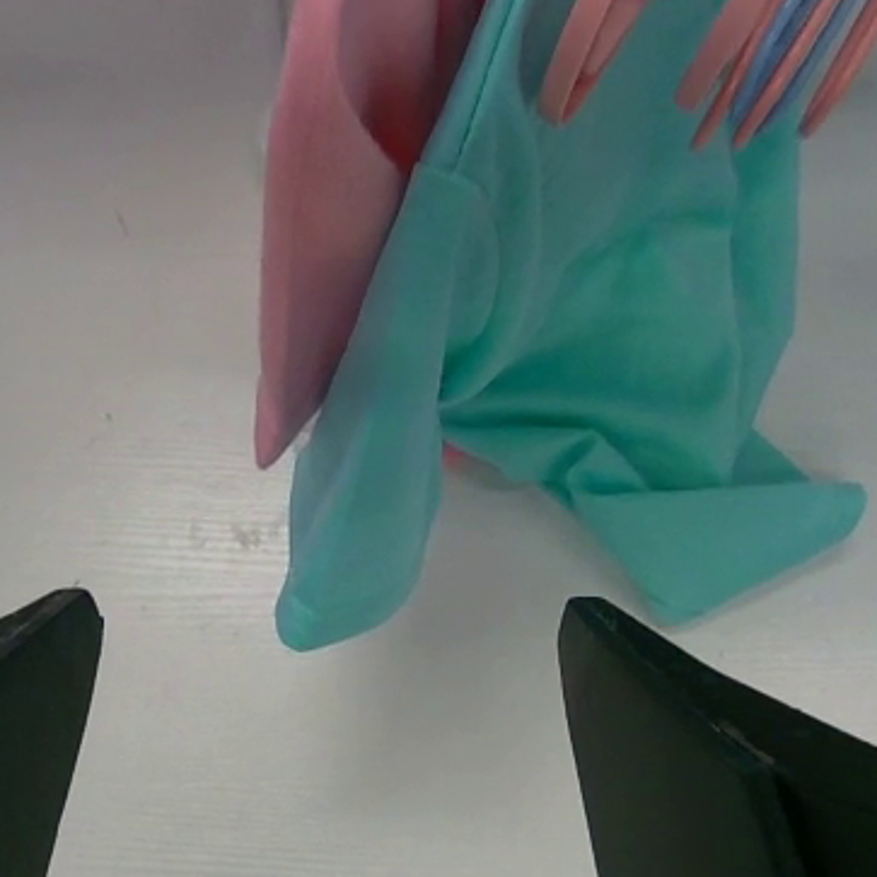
[request] Relative to the TCP, is the teal garment at (578, 310) off to the right? Yes or no?
[reply] Yes
[request] How far past the fingertips, in the pointing direction, is the teal garment at (578, 310), in mm? Reply in plain English.
[reply] Ignoring sideways offset, the teal garment at (578, 310) is ahead of the fingertips along the approach axis by 294 millimeters.
